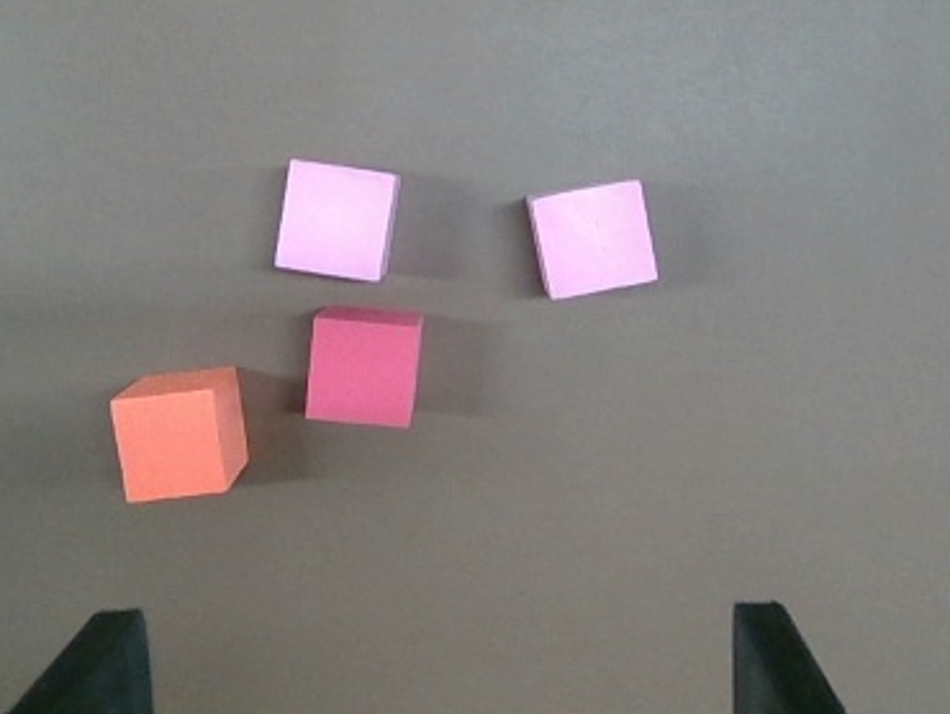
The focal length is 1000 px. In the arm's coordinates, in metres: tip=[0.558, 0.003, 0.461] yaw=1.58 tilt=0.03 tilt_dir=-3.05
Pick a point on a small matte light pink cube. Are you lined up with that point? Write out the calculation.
Small matte light pink cube: pixel (591, 235)
Going straight down, the gripper lands at: (487, 291)
Error right in the picture ≈ 0.061 m
Error up in the picture ≈ 0.038 m
Picture right, in the arm's axes = (cos(yaw), sin(yaw)) = (cos(1.58), sin(1.58)) = (-0.009, 1.000)
Picture up, in the arm's axes = (-sin(yaw), cos(yaw)) = (-1.000, -0.009)
Move = error right × picture right + error up × picture up = 0.061 × (-0.009, 1.000) + 0.038 × (-1.000, -0.009) = (-0.039, 0.061) m
New position = tip + move = (0.558, 0.003) + (-0.039, 0.061) = (0.519, 0.064) m
Distance to move = √((-0.039)² + 0.061²) = 0.072 m
Lined up (within 0.02 m)? 0.072 ≥ 0.02, so no
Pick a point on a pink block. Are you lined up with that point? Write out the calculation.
Pink block: pixel (363, 350)
Going straight down, the gripper lands at: (487, 291)
Error right in the picture ≈ -0.070 m
Error up in the picture ≈ -0.025 m
Picture right, in the arm's axes = (cos(yaw), sin(yaw)) = (cos(1.58), sin(1.58)) = (-0.009, 1.000)
Picture up, in the arm's axes = (-sin(yaw), cos(yaw)) = (-1.000, -0.009)
Move = error right × picture right + error up × picture up = -0.070 × (-0.009, 1.000) + (-0.025) × (-1.000, -0.009) = (0.026, -0.070) m
New position = tip + move = (0.558, 0.003) + (0.026, -0.070) = (0.584, -0.067) m
Distance to move = √(0.026² + (-0.070)²) = 0.075 m
Lined up (within 0.02 m)? 0.075 ≥ 0.02, so no
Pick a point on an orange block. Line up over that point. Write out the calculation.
Orange block: pixel (181, 422)
Going straight down, the gripper lands at: (487, 291)
Error right in the picture ≈ -0.175 m
Error up in the picture ≈ -0.065 m
Picture right, in the arm's axes = (cos(yaw), sin(yaw)) = (cos(1.58), sin(1.58)) = (-0.009, 1.000)
Picture up, in the arm's axes = (-sin(yaw), cos(yaw)) = (-1.000, -0.009)
Move = error right × picture right + error up × picture up = -0.175 × (-0.009, 1.000) + (-0.065) × (-1.000, -0.009) = (0.067, -0.174) m
New position = tip + move = (0.558, 0.003) + (0.067, -0.174) = (0.625, -0.171) m
Distance to move = √(0.067² + (-0.174)²) = 0.186 m
Lined up already (within 0.02 m)? 0.186 ≥ 0.02, so no
